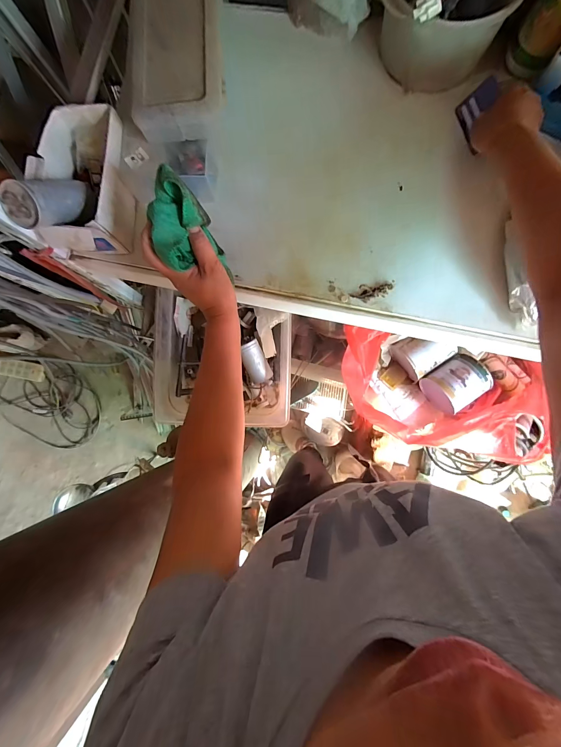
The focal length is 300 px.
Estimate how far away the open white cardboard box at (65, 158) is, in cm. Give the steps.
Opposite edges: (79, 104), (79, 255)
Real span ≈ 21.9 cm
Span in the image = 255 - 104 = 151 px
Depth = focal length · real span / span in the image = 300 · 21.9 / 151 = 43.5 cm
